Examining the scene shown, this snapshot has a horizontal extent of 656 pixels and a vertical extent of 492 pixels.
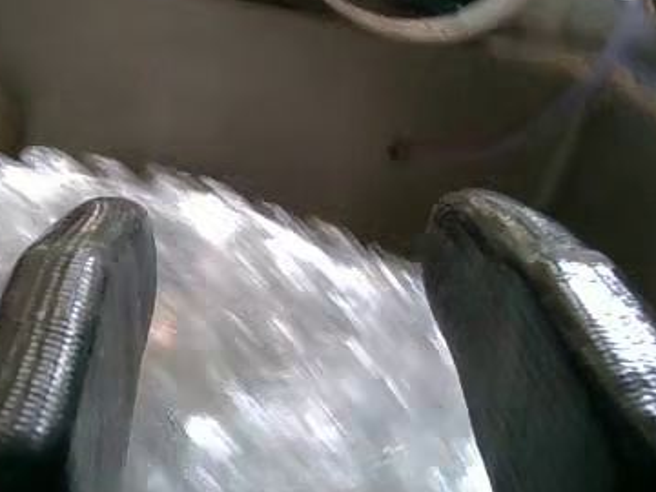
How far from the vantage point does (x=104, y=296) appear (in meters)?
0.07

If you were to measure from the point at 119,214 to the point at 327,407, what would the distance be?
0.154 ft

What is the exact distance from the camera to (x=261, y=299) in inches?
4.91

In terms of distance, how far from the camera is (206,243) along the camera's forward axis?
12.9 centimetres

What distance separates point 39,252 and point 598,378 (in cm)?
5.5

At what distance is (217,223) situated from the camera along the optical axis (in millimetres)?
132

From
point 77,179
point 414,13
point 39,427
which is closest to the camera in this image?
point 39,427

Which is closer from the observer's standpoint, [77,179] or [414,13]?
[77,179]

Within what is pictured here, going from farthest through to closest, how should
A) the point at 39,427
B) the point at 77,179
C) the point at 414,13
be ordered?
1. the point at 414,13
2. the point at 77,179
3. the point at 39,427

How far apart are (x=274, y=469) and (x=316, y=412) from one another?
1.5 centimetres

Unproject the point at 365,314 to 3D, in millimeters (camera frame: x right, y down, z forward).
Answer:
(6, 11, 127)

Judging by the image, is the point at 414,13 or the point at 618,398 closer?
the point at 618,398

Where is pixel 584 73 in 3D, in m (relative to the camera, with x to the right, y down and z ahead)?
(0.199, -0.136, 0.588)

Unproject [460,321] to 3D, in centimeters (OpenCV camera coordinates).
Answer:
(1.6, 0.9, 9.6)

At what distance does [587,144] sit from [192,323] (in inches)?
21.04

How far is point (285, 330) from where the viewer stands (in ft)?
0.40

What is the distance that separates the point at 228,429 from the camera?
0.11 meters

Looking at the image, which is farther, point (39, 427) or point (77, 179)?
point (77, 179)

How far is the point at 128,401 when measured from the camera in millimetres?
87

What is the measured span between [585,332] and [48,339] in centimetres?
4.7

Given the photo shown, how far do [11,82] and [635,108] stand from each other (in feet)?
1.54

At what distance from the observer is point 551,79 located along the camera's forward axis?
58.9 cm

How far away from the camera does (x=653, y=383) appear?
64 millimetres
